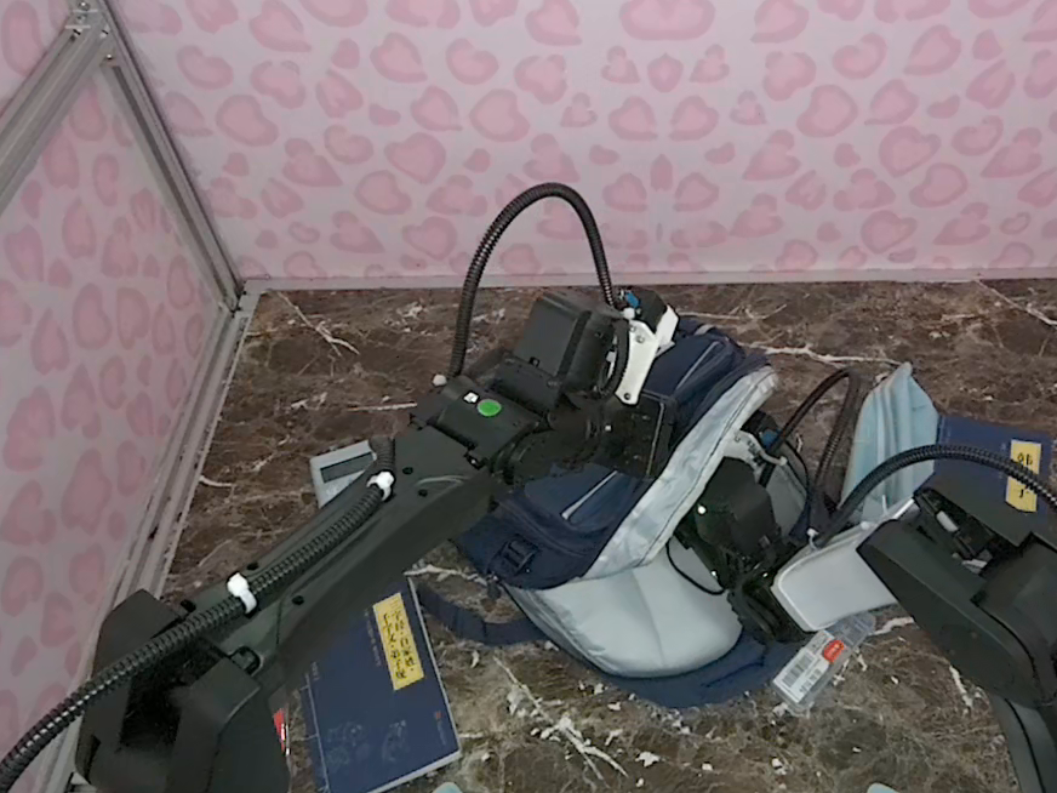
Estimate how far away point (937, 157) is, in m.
1.13
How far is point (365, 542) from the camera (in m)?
0.50
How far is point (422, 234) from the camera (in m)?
1.21
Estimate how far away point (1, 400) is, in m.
0.84
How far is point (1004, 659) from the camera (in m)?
0.53
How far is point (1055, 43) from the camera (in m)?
1.01
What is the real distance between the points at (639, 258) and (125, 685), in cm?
90.4
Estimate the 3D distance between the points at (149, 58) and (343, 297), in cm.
36.5
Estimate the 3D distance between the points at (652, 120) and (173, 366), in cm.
68.1
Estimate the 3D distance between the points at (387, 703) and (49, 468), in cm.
41.4
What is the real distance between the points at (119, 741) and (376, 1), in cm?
77.1
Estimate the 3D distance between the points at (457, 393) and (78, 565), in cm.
61.9
